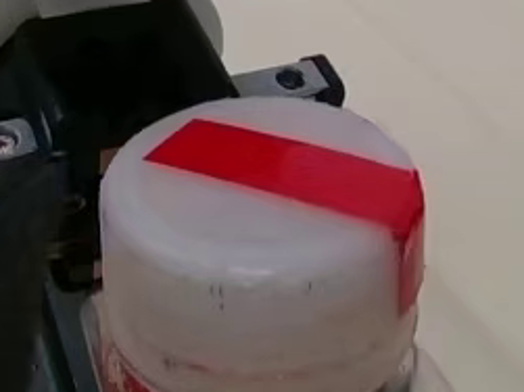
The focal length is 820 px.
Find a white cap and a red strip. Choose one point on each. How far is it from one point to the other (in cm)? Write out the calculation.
White cap: at (264, 249), depth ≈ 8.9 cm
Red strip: at (341, 182), depth ≈ 9.7 cm
Difference in the image plane ≈ 1.1 cm
Depth difference = 9.7 - 8.9 = 0.8 cm
Straight-line distance = √(difference in the image plane² + depth difference²) = √(1.1² + 0.8²) = 1.4 cm
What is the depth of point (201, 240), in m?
0.090
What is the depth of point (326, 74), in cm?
18.4
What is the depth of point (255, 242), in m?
0.089
